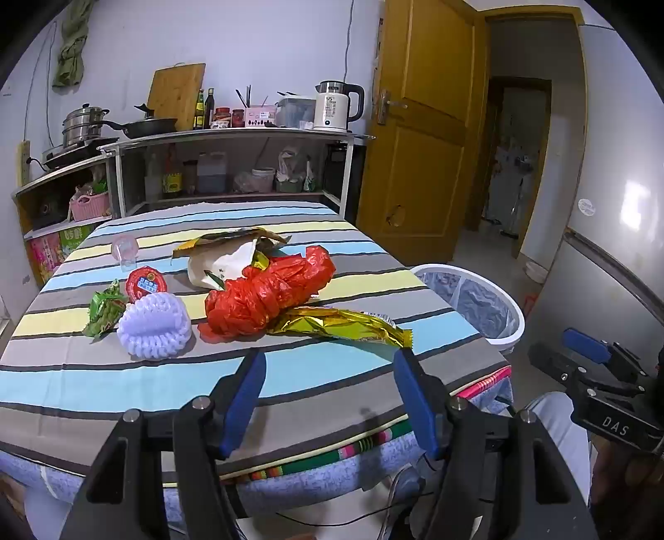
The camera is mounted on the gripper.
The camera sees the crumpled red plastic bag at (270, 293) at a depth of 0.202m.
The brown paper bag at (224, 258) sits 0.253m from the camera.
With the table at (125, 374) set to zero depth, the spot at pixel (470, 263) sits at 1.599m.
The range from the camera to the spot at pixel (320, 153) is 1.321m.
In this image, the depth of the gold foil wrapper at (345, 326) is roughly 0.208m.
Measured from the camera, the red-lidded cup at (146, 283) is 0.213m away.
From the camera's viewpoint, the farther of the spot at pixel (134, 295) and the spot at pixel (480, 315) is the spot at pixel (480, 315).
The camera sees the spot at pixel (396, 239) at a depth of 1.407m.
